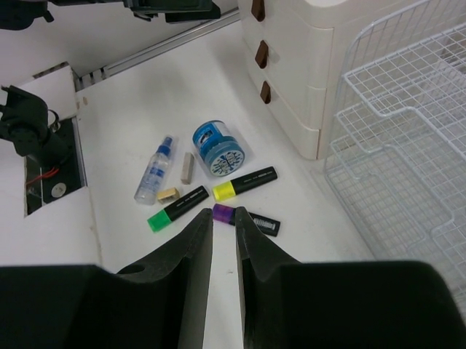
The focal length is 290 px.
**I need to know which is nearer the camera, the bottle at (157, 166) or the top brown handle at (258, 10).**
top brown handle

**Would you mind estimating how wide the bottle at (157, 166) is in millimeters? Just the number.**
31

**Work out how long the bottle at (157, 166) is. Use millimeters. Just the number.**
134

